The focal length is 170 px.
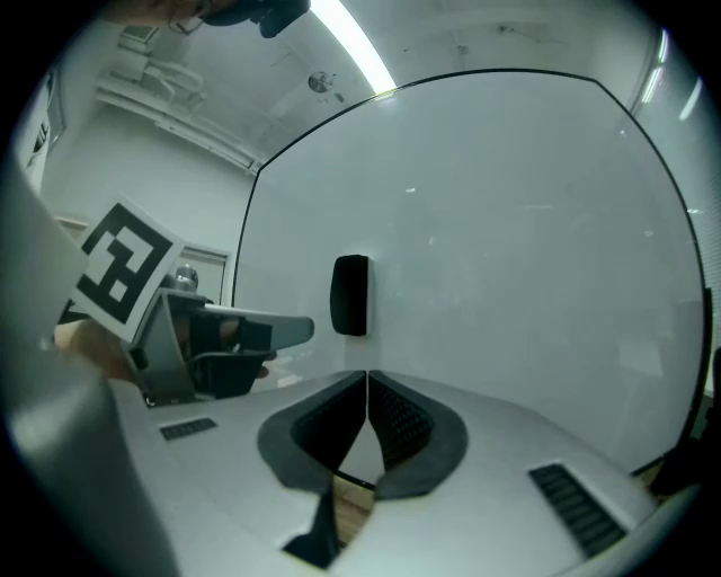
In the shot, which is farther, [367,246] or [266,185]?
[266,185]

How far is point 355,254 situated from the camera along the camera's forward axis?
26.4 cm

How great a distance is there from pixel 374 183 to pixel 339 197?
0.072 metres

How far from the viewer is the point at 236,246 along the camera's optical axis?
5.520 feet

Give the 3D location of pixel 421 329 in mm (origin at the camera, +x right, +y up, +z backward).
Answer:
(74, -53, -203)

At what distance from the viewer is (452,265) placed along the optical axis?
0.638 feet

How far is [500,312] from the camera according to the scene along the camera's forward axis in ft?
0.529

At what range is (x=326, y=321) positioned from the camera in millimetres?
276

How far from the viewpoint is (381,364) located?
222 mm

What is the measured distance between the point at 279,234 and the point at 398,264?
11.86 inches

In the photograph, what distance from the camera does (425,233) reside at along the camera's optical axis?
21.5 cm

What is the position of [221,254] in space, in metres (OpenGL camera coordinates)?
(-1.558, 0.361, -1.543)

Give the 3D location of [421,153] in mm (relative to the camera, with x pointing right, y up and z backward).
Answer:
(96, 217, -228)

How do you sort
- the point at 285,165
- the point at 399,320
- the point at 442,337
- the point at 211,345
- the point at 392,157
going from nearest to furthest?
the point at 211,345 → the point at 442,337 → the point at 399,320 → the point at 392,157 → the point at 285,165

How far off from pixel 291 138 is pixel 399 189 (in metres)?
2.616

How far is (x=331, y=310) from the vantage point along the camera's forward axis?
0.779 feet

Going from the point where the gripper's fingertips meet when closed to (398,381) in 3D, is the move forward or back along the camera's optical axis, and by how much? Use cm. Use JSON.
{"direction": "back", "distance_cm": 2.1}

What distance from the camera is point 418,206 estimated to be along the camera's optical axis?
8.79 inches

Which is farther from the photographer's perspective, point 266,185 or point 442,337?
point 266,185

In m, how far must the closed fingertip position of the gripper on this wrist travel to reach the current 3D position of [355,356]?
0.145

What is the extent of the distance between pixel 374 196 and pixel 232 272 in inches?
80.27

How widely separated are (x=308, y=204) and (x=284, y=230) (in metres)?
0.085

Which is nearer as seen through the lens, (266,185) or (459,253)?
(459,253)

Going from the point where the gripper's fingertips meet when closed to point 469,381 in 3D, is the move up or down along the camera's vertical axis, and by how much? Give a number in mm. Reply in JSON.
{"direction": "down", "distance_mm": 59}

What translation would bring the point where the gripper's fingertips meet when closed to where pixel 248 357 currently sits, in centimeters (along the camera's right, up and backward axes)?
(-8.2, -0.2, -0.6)

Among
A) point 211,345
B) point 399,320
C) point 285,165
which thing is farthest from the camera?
point 285,165
